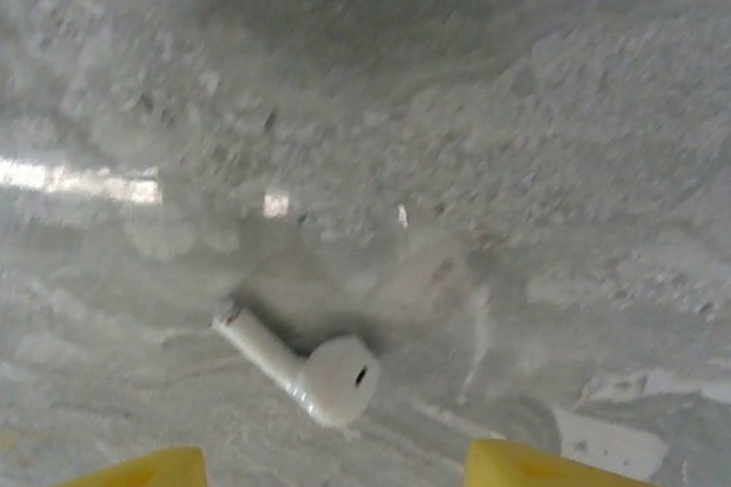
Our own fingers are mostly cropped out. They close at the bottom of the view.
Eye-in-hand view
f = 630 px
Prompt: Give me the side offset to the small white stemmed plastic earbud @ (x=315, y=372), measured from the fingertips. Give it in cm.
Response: 0.4 cm to the left

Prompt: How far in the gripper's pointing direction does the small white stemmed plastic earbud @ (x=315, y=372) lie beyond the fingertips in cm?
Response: 2.5 cm

